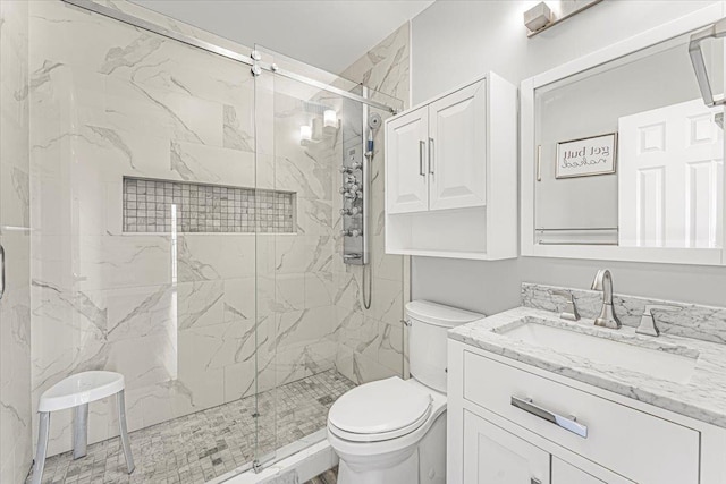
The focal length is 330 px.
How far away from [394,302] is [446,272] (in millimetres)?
462

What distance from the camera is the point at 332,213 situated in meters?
2.07

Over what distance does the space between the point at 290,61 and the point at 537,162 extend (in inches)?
53.7

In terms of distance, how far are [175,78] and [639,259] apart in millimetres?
2541

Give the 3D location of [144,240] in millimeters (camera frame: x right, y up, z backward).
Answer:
(-1314, 7, -1959)

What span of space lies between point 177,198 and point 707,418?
8.10 feet

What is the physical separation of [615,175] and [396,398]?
4.00ft

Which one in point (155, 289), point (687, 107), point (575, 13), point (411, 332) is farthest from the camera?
point (155, 289)

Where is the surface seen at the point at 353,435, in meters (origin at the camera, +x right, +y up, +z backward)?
(-0.04, -0.71, -1.20)

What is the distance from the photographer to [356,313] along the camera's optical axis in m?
2.13

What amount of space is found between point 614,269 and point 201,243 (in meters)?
2.19

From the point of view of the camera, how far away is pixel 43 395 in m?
1.52

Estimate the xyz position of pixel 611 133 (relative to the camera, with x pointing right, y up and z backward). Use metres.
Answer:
(0.89, 0.39, -1.17)

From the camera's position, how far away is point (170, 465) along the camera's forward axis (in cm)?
167

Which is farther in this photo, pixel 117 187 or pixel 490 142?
pixel 117 187

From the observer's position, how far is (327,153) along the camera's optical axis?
2.03 meters

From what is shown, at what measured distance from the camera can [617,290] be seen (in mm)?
1149

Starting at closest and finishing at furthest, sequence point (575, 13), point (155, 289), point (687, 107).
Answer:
point (687, 107) < point (575, 13) < point (155, 289)

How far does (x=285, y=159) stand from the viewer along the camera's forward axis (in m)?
1.88

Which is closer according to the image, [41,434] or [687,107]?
[687,107]

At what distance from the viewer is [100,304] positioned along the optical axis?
182 cm

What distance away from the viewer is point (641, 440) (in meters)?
0.68
